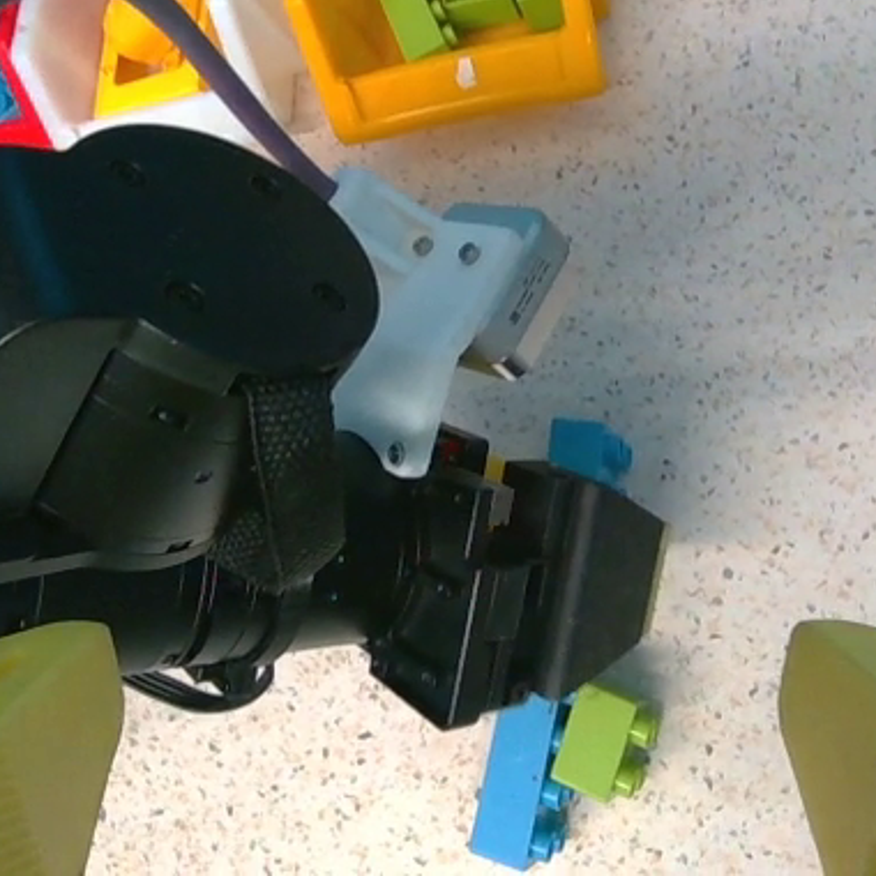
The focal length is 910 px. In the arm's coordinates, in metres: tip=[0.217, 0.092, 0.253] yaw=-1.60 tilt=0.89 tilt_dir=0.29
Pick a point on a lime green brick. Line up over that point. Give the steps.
Lime green brick: pixel (609, 736)
Going straight down, the gripper lands at: (708, 676)
Error right in the image ≈ -0.029 m
Error up in the image ≈ -0.018 m
Image right, in the arm's axes = (cos(yaw), sin(yaw)) = (cos(-1.60), sin(-1.60)) = (-0.029, -1.000)
Image up, in the arm's axes = (-sin(yaw), cos(yaw)) = (1.000, -0.029)
Move = error right × image right + error up × image up = -0.029 × (-0.029, -1.000) + (-0.018) × (1.000, -0.029) = (-0.017, 0.030) m
New position = tip + move = (0.217, 0.092) + (-0.017, 0.030) = (0.200, 0.122) m
Distance to move = √((-0.017)² + 0.030²) = 0.034 m
Lined up before moving (within 0.02 m)? 0.034 ≥ 0.02, so no
